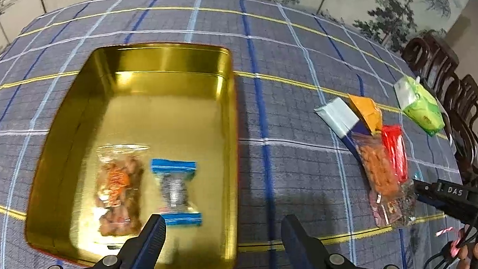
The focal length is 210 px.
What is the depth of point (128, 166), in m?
0.175
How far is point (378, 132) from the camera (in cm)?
24.0
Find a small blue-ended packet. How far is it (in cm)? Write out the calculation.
Location: (172, 175)
Edges: (173, 160), (179, 225)
Span in the image = √((179 - 173)² + (225 - 160)²) = 65 px
Actual span ≈ 5.9 cm
Depth = focal length · actual span / span in the image = 210 · 5.9 / 65 = 19.1 cm
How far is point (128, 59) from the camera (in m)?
0.224
